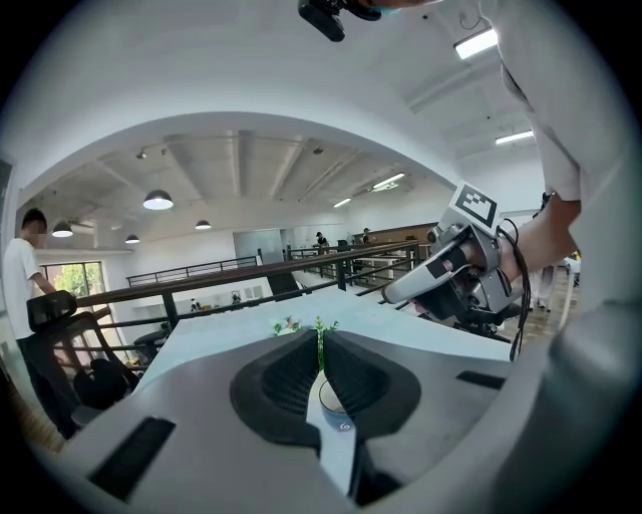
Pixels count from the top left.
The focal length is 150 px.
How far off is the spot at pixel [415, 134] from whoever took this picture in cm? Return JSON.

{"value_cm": 202}

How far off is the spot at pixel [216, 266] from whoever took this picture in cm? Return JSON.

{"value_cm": 571}

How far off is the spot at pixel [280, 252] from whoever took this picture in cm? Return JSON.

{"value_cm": 648}

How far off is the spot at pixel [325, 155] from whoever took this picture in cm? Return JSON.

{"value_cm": 393}

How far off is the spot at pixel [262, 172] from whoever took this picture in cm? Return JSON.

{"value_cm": 455}

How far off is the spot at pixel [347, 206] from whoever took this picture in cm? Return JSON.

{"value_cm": 713}

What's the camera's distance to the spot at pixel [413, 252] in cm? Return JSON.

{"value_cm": 202}

